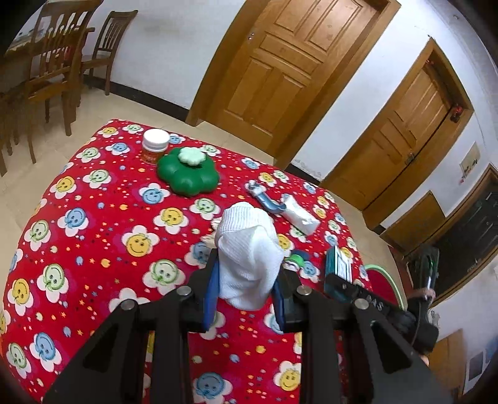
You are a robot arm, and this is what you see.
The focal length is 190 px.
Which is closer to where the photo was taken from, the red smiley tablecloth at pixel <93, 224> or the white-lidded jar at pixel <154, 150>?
red smiley tablecloth
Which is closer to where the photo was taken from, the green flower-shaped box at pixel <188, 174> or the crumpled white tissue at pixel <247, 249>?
crumpled white tissue
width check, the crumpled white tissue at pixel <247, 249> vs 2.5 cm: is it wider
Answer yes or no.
Yes
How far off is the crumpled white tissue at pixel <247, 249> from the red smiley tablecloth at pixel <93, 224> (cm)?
17.8
